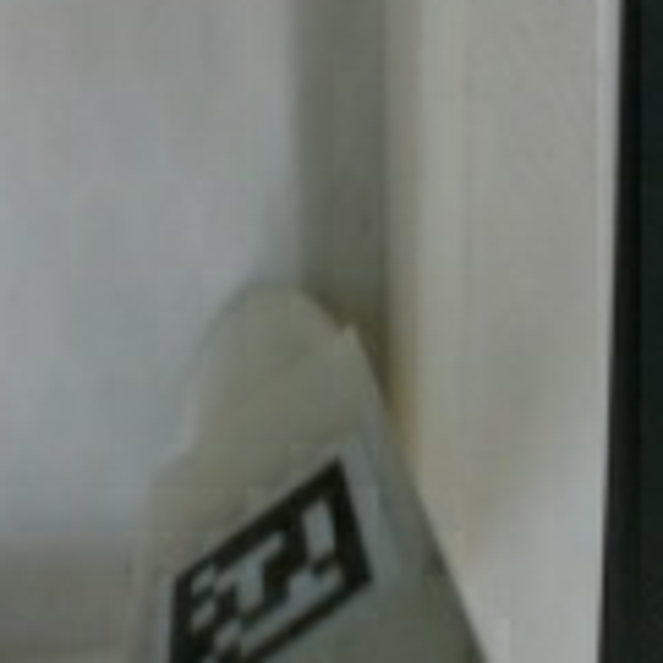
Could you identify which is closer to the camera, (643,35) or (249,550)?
(249,550)

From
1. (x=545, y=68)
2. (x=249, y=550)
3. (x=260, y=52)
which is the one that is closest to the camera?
(x=249, y=550)

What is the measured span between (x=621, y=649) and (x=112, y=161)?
10.4 cm

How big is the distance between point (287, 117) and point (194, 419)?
0.104 feet

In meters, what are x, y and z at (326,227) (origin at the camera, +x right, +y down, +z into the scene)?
(-0.001, -0.010, 0.144)

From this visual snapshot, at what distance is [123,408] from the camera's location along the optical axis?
14.4cm

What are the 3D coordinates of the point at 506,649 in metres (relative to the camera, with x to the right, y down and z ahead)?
(0.026, 0.026, 0.130)

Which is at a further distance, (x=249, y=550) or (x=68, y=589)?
(x=68, y=589)

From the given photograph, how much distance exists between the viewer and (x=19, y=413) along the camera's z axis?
0.141 metres

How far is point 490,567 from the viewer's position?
12.8 cm

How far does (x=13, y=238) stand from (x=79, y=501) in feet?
0.090

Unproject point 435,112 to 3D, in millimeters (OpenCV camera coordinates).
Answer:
(14, -17, 118)

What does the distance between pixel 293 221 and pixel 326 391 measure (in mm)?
31

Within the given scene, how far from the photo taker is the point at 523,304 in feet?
0.404

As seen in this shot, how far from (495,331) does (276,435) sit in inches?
1.28

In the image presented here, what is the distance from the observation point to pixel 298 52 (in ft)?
0.461

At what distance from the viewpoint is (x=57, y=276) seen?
0.140 m

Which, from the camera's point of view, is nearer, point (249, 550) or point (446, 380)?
point (249, 550)

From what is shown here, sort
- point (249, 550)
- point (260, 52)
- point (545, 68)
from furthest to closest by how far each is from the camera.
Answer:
point (260, 52) → point (545, 68) → point (249, 550)

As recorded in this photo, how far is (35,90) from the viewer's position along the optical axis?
13.6 centimetres

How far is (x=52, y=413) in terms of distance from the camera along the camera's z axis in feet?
0.466

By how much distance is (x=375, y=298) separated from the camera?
0.147 meters

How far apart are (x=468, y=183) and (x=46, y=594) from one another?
81 mm
